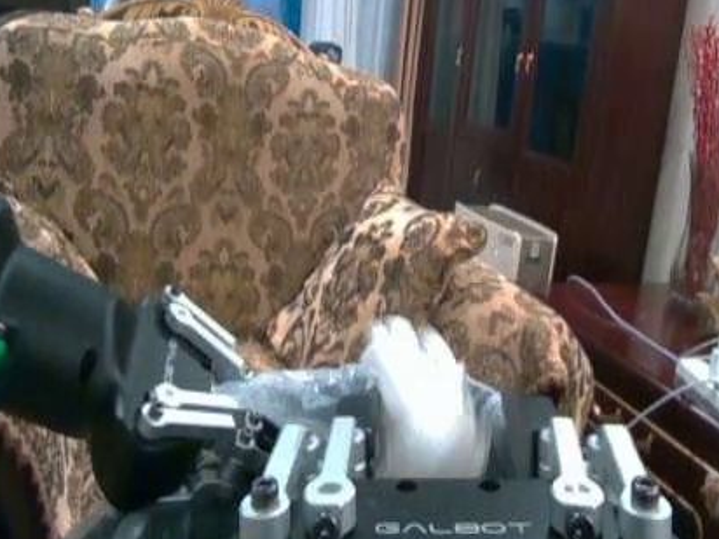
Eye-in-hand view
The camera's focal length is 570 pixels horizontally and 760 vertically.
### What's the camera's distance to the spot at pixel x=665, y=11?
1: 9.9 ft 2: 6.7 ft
2

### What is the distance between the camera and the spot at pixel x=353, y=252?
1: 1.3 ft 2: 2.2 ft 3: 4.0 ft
3

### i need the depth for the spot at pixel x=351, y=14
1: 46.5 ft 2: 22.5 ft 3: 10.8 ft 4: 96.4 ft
3

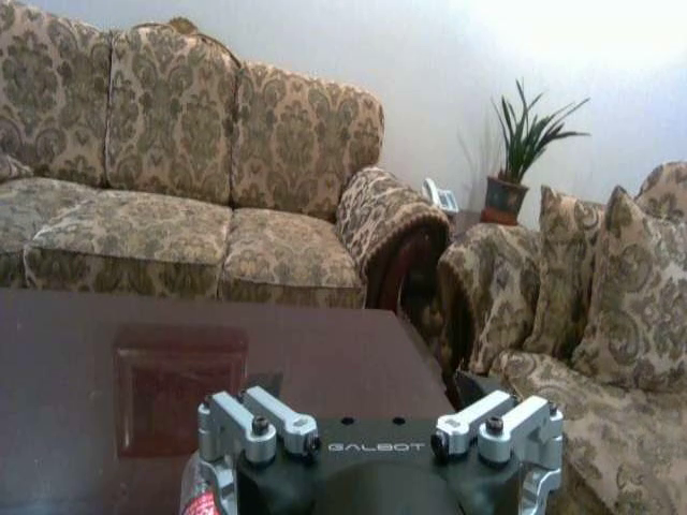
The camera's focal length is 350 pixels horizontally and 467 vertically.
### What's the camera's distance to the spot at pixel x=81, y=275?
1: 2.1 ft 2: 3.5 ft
2

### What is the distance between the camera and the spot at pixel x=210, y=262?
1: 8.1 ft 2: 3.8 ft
2

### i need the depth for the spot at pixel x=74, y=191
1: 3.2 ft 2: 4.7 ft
2

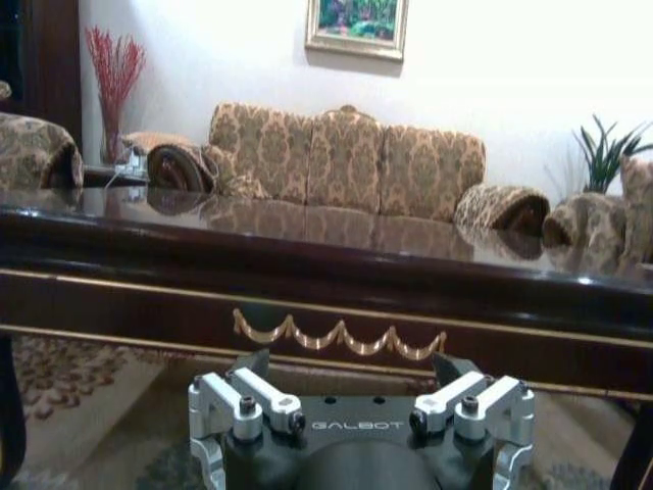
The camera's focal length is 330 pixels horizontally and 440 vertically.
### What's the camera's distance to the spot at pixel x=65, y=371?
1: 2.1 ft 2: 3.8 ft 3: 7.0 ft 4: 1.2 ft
2

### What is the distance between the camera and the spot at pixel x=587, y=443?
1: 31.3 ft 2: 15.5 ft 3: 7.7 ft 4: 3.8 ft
4

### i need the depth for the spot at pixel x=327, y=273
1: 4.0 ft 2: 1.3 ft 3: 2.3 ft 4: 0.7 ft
3

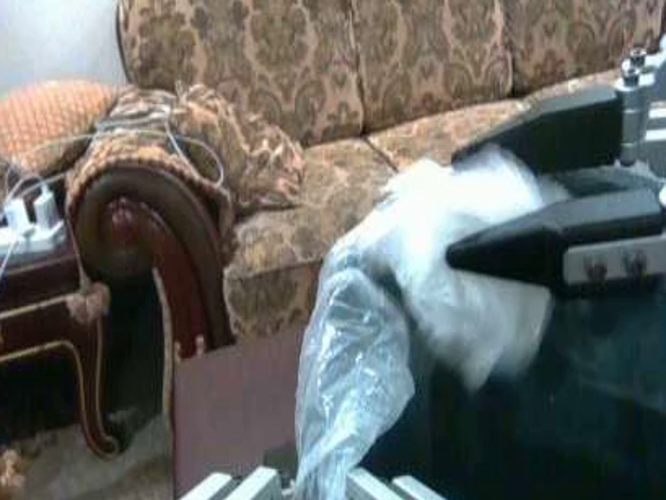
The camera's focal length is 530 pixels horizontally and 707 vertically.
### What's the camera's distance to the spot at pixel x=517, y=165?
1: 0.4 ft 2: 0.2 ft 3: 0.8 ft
3

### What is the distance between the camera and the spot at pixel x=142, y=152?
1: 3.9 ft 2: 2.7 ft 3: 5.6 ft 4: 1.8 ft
1

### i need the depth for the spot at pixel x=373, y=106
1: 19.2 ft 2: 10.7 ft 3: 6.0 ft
3

